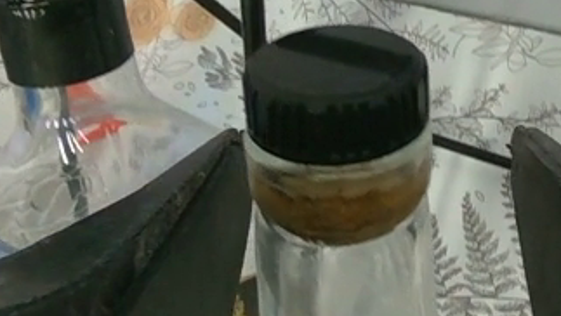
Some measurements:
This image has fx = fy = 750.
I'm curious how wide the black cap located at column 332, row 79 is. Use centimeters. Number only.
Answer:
2.7
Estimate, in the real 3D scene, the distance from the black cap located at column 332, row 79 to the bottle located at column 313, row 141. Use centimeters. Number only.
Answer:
1.0
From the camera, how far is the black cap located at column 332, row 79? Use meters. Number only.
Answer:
0.110
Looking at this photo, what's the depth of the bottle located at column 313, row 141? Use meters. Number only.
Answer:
0.107
